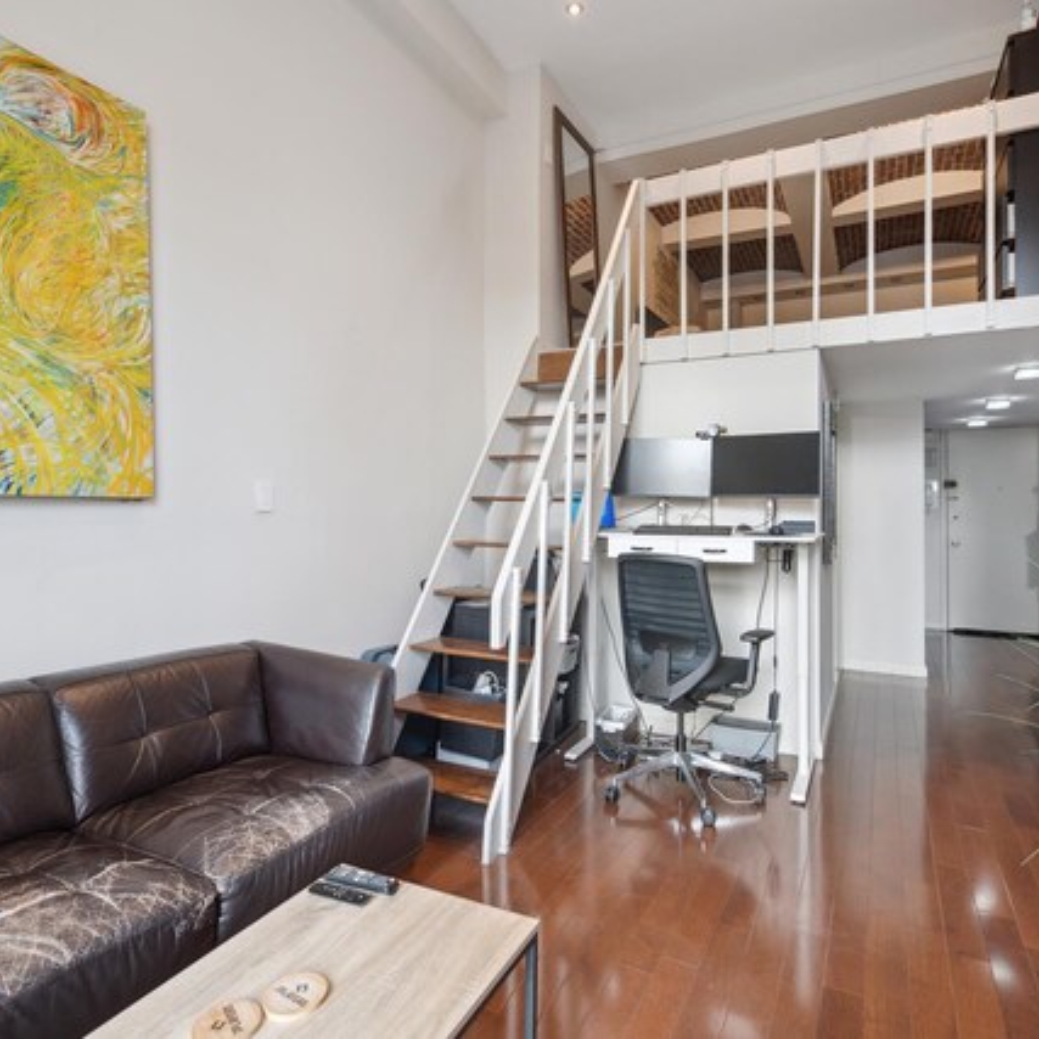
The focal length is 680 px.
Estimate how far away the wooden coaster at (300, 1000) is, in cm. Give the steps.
Opposite edges: (262, 1008), (330, 983)
Physical size ≈ 11.6 cm
Apparent size = √((330 - 262)² + (1008 - 983)²) = 72 px
Depth = focal length × physical size / apparent size = 680 × 11.6 / 72 = 109.6 cm
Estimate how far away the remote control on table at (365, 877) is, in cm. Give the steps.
Opposite edges: (329, 870), (398, 889)
Physical size ≈ 15.4 cm
Apparent size = √((398 - 329)² + (889 - 870)²) = 72 px
Depth = focal length × physical size / apparent size = 680 × 15.4 / 72 = 145.4 cm
